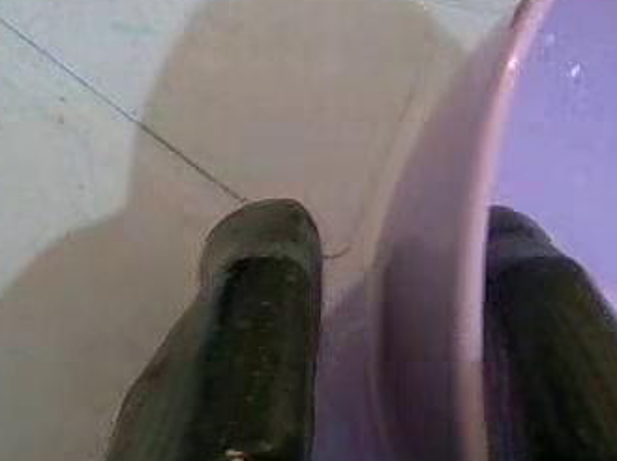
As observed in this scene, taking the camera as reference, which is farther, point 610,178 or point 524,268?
point 610,178

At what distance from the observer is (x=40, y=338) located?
98 millimetres

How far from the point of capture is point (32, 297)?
99 mm

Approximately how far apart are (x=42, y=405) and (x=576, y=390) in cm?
6.4

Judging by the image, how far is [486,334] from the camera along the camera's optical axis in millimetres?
71

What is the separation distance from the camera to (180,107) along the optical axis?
0.406ft

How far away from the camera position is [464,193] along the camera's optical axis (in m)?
0.07

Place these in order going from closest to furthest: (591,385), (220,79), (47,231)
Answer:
1. (591,385)
2. (47,231)
3. (220,79)

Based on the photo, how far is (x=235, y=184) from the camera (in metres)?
0.13

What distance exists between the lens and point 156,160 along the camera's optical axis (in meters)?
0.12

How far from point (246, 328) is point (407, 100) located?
10.5 cm

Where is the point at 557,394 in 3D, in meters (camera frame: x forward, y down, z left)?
(0.064, 0.014, -0.021)

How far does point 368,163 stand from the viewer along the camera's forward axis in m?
0.15

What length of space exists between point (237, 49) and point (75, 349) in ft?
0.20

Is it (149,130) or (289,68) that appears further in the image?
(289,68)

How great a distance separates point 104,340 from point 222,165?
1.53 inches

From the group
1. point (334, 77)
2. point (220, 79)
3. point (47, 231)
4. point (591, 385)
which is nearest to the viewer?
point (591, 385)

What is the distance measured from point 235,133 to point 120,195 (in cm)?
2.5

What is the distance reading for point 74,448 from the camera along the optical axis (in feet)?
0.31

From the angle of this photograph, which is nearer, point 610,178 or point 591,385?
point 591,385

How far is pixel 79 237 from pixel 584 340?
7.0 cm

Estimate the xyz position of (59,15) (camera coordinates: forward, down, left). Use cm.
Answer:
(11.1, -3.2, 3.7)

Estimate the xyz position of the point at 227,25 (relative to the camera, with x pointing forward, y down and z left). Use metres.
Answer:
(0.133, -0.036, 0.014)
